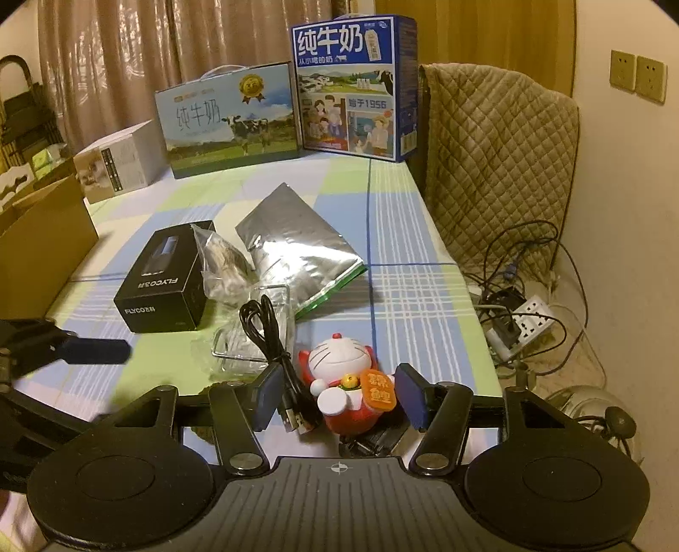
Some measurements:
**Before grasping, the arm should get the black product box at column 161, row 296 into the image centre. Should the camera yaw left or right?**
left

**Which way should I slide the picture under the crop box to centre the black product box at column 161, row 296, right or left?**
right

